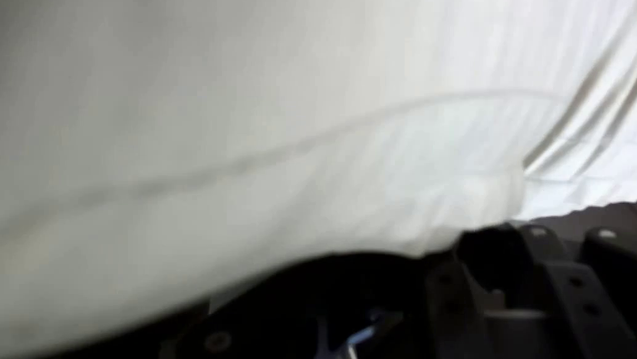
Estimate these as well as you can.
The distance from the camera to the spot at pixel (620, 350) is 7.3 centimetres.
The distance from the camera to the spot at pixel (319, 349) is 10.2 centimetres.
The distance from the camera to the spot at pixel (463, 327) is 8.0 centimetres.
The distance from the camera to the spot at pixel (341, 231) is 10.7 centimetres.
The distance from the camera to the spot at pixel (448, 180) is 11.4 centimetres.
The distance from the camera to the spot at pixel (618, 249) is 11.1 centimetres.
